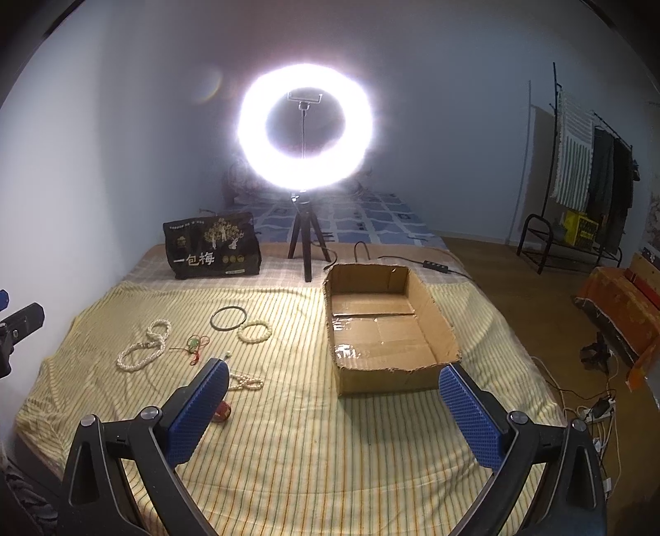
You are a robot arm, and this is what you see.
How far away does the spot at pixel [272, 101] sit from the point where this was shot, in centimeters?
around 40.9cm
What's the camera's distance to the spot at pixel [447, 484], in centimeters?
around 19.8cm
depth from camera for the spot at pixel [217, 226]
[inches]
around 20.9in
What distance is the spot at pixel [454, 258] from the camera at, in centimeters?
around 72.4cm
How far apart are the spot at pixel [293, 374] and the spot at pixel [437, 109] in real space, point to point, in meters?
around 1.911m
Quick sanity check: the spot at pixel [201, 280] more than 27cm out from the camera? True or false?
true
